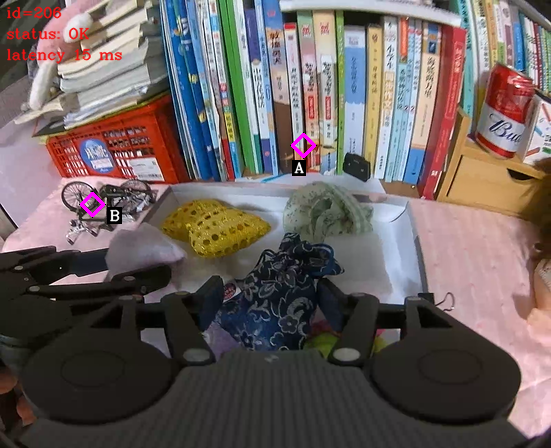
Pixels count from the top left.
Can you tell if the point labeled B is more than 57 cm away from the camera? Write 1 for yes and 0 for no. 0
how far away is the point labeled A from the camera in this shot 34.2 cm
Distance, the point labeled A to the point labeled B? 34.8 cm
